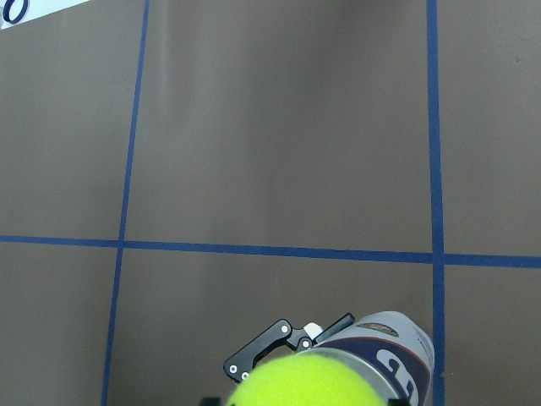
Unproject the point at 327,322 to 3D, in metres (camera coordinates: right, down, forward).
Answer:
(0.058, 0.124, 0.400)

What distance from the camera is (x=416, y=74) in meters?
0.401

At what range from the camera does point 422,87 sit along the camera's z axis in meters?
0.397

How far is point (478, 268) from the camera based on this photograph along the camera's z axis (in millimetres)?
351

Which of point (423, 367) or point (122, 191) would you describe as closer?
point (423, 367)

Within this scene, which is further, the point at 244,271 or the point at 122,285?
the point at 122,285

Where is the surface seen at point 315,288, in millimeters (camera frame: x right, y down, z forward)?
(48, 92, 412)

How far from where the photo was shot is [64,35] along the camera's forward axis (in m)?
0.664

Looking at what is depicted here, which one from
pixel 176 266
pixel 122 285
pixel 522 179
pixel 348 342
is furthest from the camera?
pixel 122 285

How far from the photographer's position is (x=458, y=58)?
1.266 feet

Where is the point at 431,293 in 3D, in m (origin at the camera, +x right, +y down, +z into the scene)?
(0.150, 0.086, 0.364)

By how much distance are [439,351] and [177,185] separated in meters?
0.353

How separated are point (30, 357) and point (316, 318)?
455 mm

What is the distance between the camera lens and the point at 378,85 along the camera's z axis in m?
0.416

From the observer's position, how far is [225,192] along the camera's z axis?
478mm

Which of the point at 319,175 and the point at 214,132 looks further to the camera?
the point at 214,132

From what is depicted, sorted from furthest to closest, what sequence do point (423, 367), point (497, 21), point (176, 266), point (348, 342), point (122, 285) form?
point (122, 285)
point (176, 266)
point (497, 21)
point (423, 367)
point (348, 342)

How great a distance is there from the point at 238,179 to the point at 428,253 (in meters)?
0.228

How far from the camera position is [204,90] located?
0.517 meters

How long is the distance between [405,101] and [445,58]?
0.184 feet

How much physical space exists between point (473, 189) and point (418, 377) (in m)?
0.215

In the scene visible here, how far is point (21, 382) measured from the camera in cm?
57.9

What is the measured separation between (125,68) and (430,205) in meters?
0.474
